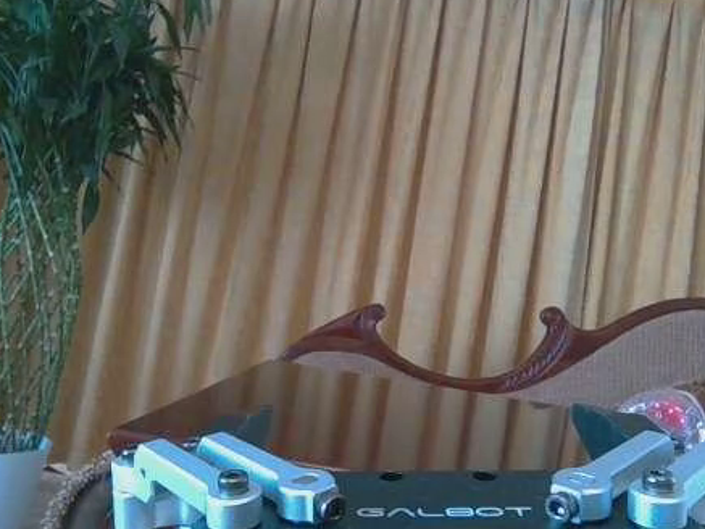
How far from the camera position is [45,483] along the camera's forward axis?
2425 millimetres

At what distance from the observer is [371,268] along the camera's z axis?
2.529 meters

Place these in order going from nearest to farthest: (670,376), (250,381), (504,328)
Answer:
1. (250,381)
2. (670,376)
3. (504,328)

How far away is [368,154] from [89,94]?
107.6cm

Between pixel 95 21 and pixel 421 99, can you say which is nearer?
pixel 95 21

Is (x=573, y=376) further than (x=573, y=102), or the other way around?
(x=573, y=102)

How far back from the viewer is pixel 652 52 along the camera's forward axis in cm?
254.6

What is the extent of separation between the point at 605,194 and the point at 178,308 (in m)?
1.771

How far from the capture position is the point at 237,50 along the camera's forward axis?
2.606 metres

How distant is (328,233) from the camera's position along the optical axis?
100.49 inches

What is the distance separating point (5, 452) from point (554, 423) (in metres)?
1.723

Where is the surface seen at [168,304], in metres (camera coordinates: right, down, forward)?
(-0.722, 0.156, 2.547)

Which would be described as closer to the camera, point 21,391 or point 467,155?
point 21,391

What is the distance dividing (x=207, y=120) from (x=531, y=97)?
51.53 inches

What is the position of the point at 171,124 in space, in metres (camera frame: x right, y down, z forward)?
(-0.594, -0.461, 2.136)

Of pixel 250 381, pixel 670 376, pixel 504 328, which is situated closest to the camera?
pixel 250 381

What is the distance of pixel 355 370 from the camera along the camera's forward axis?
1.881 m

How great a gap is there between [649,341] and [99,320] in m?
2.004

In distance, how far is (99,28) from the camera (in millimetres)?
1854

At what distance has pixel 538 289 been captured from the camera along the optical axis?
2450mm

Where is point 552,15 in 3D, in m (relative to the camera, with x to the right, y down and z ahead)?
(0.817, -1.019, 2.545)

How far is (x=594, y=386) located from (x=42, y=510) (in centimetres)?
183.5

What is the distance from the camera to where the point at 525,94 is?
2.526 m
